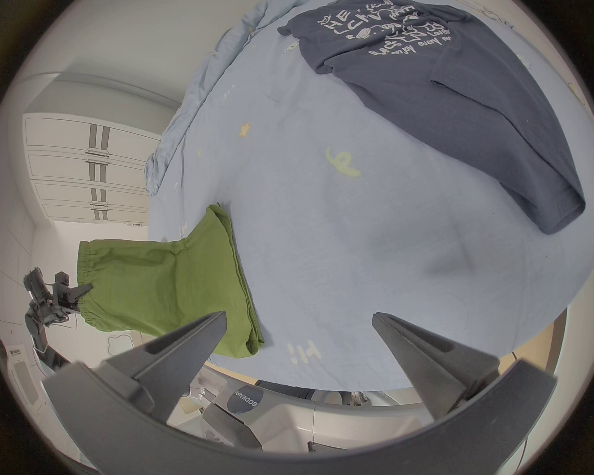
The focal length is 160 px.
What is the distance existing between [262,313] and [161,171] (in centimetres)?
100.3

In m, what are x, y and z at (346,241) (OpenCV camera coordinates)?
(0.050, 0.004, 0.157)

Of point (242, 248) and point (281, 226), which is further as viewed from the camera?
point (242, 248)

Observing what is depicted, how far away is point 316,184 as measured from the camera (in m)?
0.178

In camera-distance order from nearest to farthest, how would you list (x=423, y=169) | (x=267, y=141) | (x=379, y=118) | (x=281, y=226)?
(x=423, y=169) < (x=379, y=118) < (x=281, y=226) < (x=267, y=141)

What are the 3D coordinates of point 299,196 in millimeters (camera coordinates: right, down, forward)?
(3, -50, 192)

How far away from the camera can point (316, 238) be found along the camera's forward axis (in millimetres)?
177

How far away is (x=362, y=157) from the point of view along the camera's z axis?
14.8 centimetres

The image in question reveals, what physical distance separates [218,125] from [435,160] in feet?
1.540

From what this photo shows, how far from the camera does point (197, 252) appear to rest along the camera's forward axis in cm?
31.6

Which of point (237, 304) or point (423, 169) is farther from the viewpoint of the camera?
point (237, 304)

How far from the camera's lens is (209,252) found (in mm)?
288

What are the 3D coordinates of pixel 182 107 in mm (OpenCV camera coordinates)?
(-524, -598, 503)

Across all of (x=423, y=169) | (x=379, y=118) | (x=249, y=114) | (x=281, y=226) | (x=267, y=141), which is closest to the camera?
(x=423, y=169)

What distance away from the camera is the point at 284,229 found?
202mm

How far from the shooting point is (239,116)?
0.290m

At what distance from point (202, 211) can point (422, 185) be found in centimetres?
40.7

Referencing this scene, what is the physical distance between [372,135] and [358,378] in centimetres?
26.4

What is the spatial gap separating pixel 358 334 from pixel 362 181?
156 millimetres

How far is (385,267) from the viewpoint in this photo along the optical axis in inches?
5.27

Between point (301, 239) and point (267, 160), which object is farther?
point (267, 160)

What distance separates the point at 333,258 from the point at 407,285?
0.076 meters

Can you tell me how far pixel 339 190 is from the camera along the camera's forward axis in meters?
0.162
